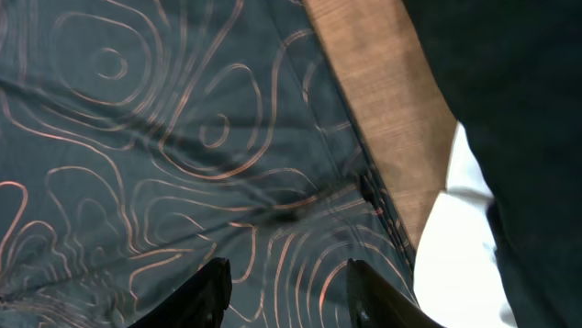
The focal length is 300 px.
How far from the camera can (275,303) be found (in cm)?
21.0

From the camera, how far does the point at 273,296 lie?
209mm

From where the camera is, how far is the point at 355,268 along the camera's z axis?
88 millimetres

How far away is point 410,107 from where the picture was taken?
0.504 ft

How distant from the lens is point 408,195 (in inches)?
6.47

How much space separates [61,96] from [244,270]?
19.4 centimetres

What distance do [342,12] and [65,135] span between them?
0.231 metres

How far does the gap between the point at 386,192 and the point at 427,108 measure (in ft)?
0.163

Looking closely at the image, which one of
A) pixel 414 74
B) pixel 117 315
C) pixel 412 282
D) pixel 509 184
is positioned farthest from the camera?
pixel 117 315

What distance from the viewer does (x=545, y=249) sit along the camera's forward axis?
0.116 meters

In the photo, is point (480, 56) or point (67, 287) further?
point (67, 287)

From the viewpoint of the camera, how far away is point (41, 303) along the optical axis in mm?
304

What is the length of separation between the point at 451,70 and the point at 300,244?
12.9cm

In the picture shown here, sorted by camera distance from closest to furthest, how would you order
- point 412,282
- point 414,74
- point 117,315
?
point 414,74
point 412,282
point 117,315

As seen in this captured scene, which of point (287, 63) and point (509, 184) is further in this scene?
point (287, 63)

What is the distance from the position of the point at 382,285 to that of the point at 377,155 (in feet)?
0.332

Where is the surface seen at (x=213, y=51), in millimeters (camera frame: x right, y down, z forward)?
(-47, -68, 180)

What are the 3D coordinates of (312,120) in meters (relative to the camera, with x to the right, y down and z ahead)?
(0.012, -0.025, 0.171)

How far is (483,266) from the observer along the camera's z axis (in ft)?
0.500

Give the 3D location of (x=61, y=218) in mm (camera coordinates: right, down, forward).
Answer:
(-206, 48, 262)

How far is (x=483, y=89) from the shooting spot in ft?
0.413

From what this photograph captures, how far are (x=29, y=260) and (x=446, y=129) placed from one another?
15.14 inches
